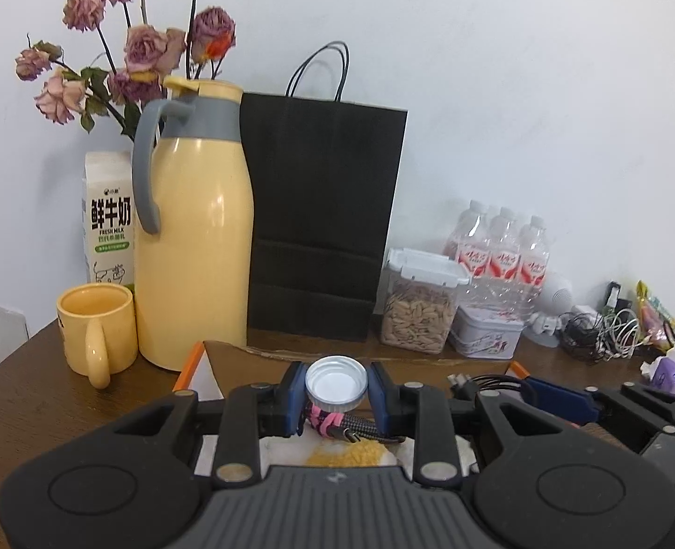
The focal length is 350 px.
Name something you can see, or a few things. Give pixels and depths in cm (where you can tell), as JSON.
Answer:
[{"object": "pink tie", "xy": [327, 423]}, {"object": "yellow mug", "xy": [95, 333], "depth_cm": 27.2}, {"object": "yellow thermos jug", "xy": [191, 234], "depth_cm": 31.5}, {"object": "white bottle cap", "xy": [337, 386], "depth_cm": 13.8}, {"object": "orange cardboard box", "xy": [191, 370], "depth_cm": 25.4}, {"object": "black paper bag", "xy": [322, 215], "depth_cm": 45.7}]

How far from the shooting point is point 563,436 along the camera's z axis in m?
0.062

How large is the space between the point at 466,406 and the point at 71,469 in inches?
4.14

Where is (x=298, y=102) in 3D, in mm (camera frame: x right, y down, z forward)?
(-52, -229, 424)

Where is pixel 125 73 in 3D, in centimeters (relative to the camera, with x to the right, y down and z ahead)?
(-24.3, -23.4, 29.8)

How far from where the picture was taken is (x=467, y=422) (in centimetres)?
9.2

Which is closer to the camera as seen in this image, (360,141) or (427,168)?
(360,141)

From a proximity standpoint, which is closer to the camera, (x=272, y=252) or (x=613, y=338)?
(x=272, y=252)

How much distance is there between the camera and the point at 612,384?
17.33 inches

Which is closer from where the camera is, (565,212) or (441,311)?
(441,311)

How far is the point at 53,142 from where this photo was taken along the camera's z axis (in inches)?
19.57

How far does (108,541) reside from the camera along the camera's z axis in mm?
33

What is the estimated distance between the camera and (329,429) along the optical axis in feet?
0.765

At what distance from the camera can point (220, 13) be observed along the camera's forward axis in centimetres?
31.2

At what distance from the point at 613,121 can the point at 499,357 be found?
1.827ft

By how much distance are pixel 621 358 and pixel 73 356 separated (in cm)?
92.1

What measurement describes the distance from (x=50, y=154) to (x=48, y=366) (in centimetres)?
48.5

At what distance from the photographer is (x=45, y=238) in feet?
1.814
